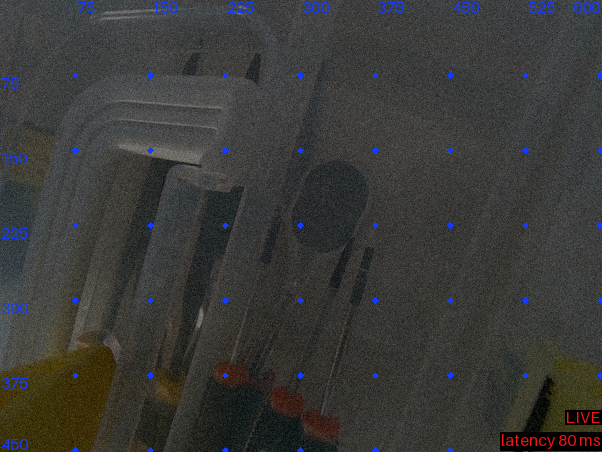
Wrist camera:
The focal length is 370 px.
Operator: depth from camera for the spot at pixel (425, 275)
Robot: Roughly 0.17 m
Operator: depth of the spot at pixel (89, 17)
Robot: Roughly 0.25 m
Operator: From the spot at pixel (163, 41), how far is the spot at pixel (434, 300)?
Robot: Roughly 0.22 m
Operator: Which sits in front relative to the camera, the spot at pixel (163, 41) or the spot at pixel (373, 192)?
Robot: The spot at pixel (373, 192)
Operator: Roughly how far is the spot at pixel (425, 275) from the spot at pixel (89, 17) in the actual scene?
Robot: Roughly 0.28 m
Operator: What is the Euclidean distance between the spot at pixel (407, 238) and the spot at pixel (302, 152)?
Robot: Roughly 0.07 m
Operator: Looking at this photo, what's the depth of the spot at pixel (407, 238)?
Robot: Roughly 0.18 m
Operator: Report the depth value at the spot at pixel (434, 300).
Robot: Roughly 0.17 m
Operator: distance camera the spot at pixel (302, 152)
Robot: Roughly 0.19 m
